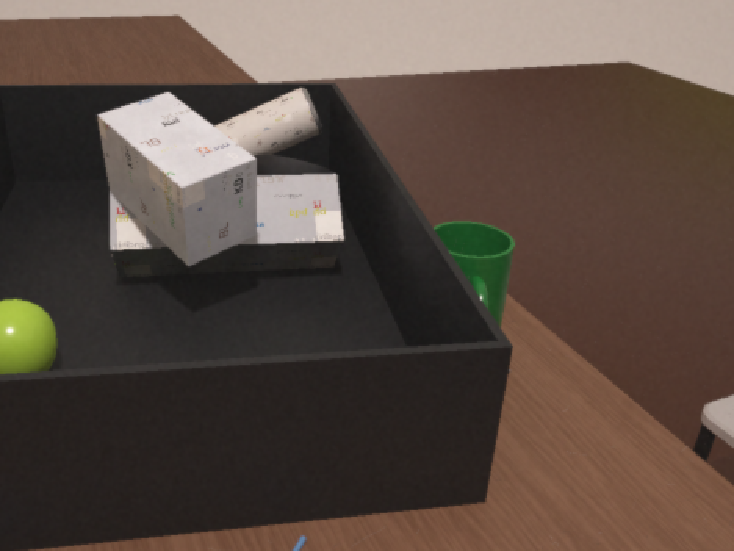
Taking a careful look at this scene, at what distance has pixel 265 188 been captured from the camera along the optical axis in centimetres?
70.3

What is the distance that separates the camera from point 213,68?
58.94 inches

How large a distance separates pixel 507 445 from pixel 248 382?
220mm

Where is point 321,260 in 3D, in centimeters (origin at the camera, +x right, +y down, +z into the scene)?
(-4.4, -1.4, 74.1)

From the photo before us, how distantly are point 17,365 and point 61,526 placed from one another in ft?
0.488

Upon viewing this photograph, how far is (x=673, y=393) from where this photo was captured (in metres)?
2.230

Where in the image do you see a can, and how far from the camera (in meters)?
(274, 124), 0.812 meters

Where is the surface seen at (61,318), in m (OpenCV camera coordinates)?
(-0.264, 0.037, 0.648)

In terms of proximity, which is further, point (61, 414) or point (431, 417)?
point (431, 417)

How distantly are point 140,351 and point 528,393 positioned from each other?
0.313 m

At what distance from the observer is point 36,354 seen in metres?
0.537

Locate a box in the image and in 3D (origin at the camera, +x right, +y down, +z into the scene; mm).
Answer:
(180, 176), at (-140, -75, 569)

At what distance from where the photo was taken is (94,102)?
0.893m

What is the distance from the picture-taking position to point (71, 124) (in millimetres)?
899

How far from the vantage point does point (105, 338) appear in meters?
0.624

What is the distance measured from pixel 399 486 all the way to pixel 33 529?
215 millimetres

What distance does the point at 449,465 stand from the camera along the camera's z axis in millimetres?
467
